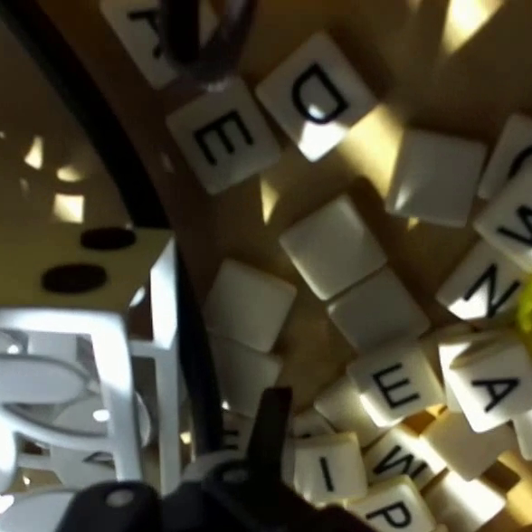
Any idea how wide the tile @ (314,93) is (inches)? 0.8 inches
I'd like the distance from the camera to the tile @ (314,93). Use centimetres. 13.8 centimetres
